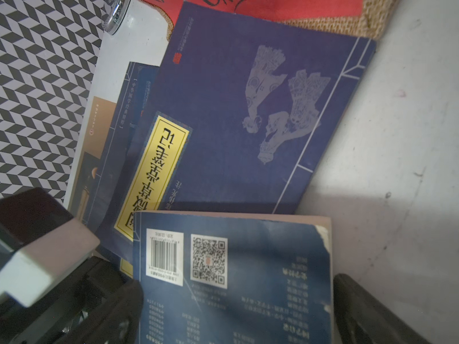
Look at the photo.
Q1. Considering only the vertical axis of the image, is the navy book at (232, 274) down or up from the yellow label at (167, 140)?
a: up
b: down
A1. b

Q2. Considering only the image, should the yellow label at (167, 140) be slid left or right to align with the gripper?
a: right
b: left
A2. a

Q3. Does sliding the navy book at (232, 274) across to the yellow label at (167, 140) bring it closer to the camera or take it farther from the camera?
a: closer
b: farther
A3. b

